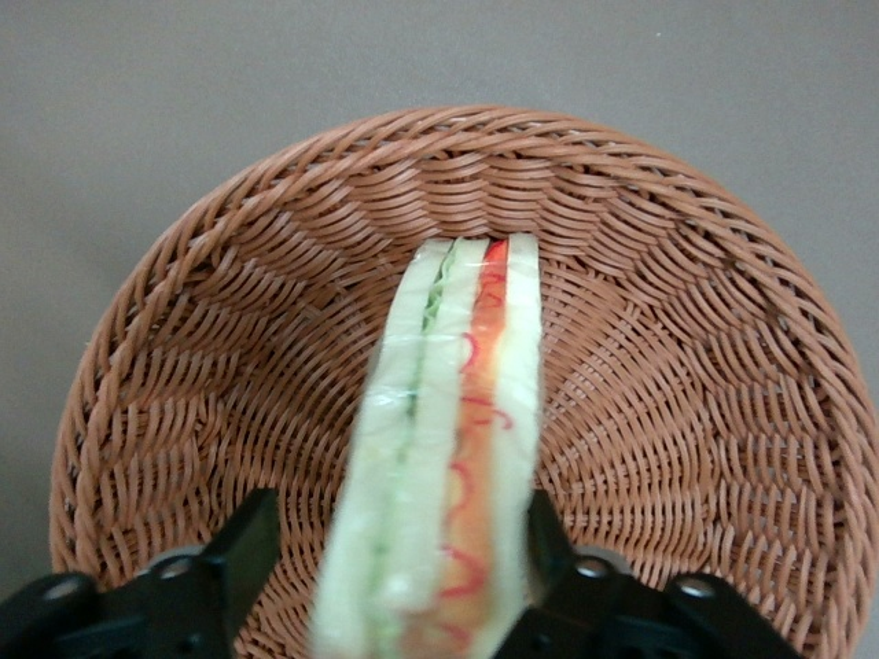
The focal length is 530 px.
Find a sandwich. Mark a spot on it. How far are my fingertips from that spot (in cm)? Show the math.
Where the fingertips would meet: pixel (403, 507), depth ≈ 16.3 cm
Sandwich: pixel (447, 453), depth ≈ 14.9 cm
Forward = object depth − fingertip depth = 14.9 − 16.3 = -1.4 cm
Right of the fingertips ≈ 1.3 cm
Down from the fingertips ≈ -2.0 cm
Distance = √(forward² + right² + down²) = √((-1.4)² + 1.3² + (-2.0)²) = 2.8 cm
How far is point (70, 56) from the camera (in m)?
0.219
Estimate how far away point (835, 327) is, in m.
0.179
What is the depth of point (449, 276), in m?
0.197
